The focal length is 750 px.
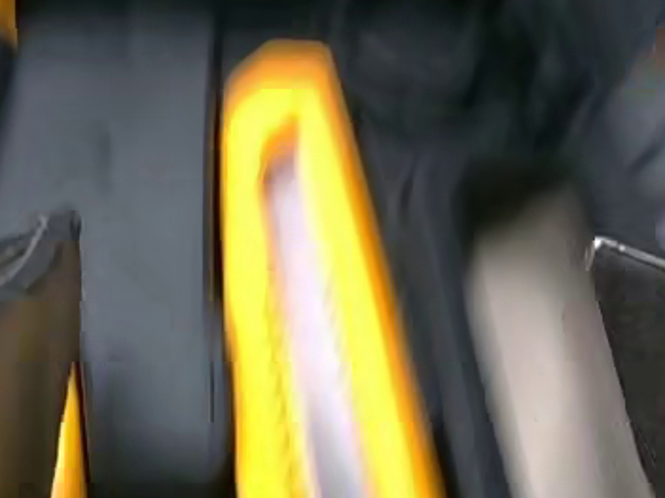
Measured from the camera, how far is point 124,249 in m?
0.144

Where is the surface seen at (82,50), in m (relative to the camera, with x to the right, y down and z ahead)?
(-0.059, -0.047, 0.173)

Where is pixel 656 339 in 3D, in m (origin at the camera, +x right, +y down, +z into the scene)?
(0.036, 0.010, 0.086)

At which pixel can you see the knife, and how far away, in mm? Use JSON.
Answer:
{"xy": [323, 442], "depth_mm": 133}

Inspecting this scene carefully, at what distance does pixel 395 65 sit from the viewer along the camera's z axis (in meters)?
0.181

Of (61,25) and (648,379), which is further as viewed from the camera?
(61,25)

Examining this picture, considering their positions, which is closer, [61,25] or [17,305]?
[17,305]

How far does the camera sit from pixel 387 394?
0.134 meters

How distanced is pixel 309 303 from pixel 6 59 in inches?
3.55

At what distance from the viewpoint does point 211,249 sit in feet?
0.490

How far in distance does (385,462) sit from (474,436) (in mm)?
16

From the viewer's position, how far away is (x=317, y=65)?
0.176 metres

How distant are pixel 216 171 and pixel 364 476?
70 mm

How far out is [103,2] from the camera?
0.177m

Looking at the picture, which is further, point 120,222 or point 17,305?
point 120,222

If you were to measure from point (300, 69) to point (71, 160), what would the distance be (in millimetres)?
57

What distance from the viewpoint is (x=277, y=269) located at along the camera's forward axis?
149mm

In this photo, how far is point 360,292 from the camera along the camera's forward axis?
0.470 ft
